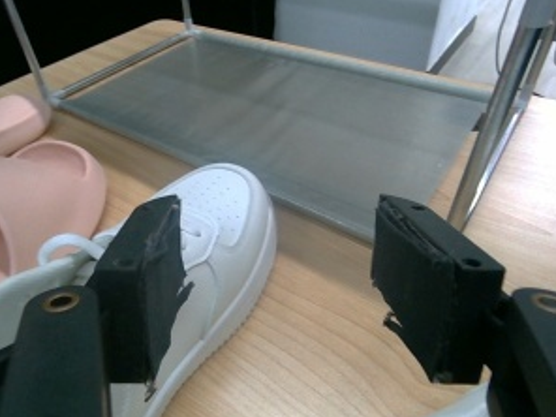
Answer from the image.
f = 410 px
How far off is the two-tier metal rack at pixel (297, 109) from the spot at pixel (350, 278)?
about 22.8 centimeters
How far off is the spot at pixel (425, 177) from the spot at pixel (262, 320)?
about 19.6 centimeters
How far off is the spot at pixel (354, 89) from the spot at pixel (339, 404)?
about 35.8 centimeters
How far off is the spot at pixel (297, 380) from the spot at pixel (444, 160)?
about 24.5 centimeters
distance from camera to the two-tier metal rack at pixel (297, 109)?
about 45.2 centimeters
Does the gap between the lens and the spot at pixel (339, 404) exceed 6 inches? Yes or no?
yes
